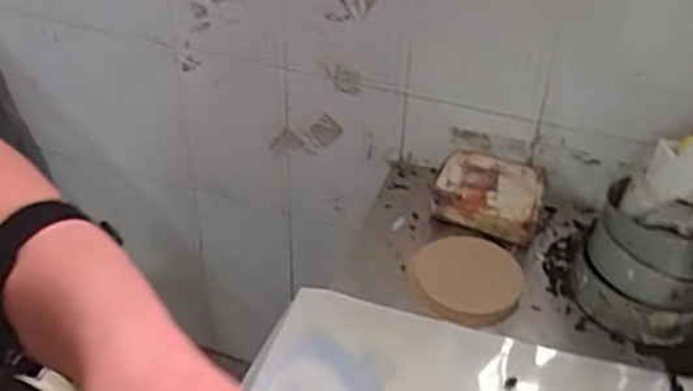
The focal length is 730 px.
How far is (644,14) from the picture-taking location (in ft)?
2.916

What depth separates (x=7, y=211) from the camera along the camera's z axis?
36.7 cm

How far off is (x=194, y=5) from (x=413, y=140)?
38.7 centimetres

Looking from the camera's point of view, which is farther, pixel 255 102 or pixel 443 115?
pixel 255 102

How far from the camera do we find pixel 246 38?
110.2cm

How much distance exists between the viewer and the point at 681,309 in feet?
2.719

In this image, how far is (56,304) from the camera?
1.063 ft

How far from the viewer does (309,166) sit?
1202 millimetres

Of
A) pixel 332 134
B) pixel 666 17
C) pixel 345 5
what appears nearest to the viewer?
pixel 666 17

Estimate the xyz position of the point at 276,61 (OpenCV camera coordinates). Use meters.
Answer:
(-0.106, -0.202, 1.106)

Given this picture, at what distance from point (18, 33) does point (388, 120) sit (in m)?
0.664

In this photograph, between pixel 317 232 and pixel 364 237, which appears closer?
pixel 364 237

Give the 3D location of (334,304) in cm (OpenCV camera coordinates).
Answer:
(-1.5, 13.6, 91.4)

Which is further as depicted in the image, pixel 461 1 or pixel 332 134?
pixel 332 134

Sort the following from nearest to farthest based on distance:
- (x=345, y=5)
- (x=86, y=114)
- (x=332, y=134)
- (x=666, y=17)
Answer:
(x=666, y=17)
(x=345, y=5)
(x=332, y=134)
(x=86, y=114)

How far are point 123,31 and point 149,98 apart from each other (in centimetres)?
11.9

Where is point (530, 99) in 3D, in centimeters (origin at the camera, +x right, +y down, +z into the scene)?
(25.3, -13.1, 100.2)

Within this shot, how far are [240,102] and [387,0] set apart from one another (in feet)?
1.069

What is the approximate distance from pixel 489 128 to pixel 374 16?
0.744 ft

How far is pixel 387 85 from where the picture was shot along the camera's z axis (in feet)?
3.473

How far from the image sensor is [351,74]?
107.3 centimetres

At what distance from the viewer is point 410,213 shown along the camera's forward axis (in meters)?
1.025

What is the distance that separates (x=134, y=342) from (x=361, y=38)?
78.6 centimetres
